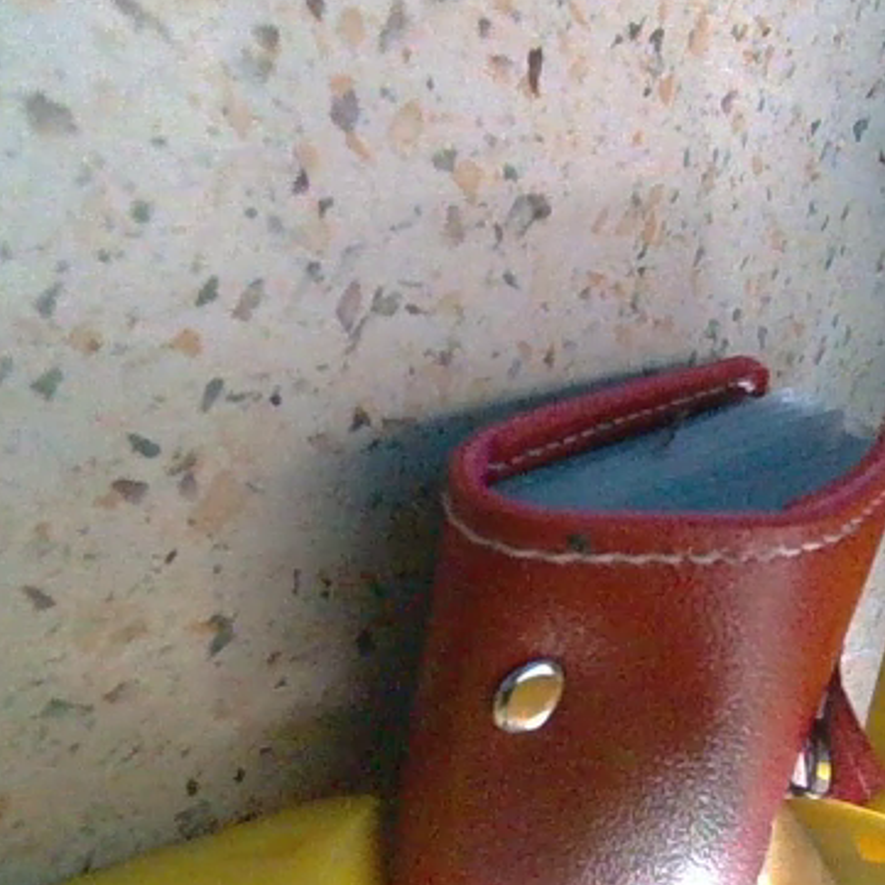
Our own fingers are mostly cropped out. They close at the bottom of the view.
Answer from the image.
Up or down from the gripper's aim in the wrist cam: how far to the wallet @ (628, 668)?
A: 24 millimeters up B: 24 millimeters down
A
In which direction and by how much should the end effector translate sideways to align with the wallet @ (628, 668)? (in mm)
4 millimeters right
